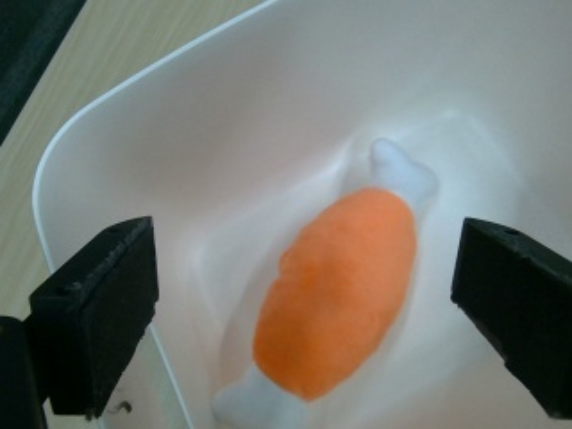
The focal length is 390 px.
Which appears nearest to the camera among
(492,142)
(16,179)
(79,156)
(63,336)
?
(63,336)

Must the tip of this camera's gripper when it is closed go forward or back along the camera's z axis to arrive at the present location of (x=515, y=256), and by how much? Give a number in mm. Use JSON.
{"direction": "back", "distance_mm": 36}

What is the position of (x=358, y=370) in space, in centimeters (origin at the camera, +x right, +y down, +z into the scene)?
(4.5, 9.8, 24.4)

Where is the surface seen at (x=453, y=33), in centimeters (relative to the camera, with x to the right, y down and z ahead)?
(10.0, -10.9, 23.6)

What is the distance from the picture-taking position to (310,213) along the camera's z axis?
0.884 ft

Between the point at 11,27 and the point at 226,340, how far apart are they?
1.454m

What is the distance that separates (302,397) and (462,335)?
0.111m

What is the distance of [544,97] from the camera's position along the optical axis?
0.233 meters

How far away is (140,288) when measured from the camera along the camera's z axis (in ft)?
0.278

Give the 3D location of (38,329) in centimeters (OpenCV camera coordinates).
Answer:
(-4.1, 1.9, 6.2)

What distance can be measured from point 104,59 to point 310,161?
20.0 cm

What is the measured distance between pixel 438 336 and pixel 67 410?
0.750 ft

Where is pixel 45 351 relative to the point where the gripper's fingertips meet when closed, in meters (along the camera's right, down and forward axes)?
(-0.046, 0.015, -0.051)

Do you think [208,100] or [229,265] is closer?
[208,100]

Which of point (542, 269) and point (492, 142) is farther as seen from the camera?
point (492, 142)

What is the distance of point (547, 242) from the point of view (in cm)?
25.4

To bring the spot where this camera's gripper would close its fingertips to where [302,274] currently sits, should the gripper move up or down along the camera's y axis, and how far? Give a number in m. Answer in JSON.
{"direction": "down", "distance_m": 0.025}

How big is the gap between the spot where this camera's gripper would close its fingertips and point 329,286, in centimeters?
10.1

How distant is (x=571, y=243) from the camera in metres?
0.251

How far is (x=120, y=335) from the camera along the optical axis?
0.076 meters

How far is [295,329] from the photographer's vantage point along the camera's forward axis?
0.670ft

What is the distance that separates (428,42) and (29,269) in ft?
1.031

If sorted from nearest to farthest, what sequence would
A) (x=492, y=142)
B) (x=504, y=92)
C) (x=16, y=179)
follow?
1. (x=504, y=92)
2. (x=492, y=142)
3. (x=16, y=179)

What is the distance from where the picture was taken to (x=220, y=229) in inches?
10.58

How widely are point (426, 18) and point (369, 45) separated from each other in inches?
1.47

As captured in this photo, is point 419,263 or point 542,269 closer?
point 542,269

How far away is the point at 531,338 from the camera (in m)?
0.075
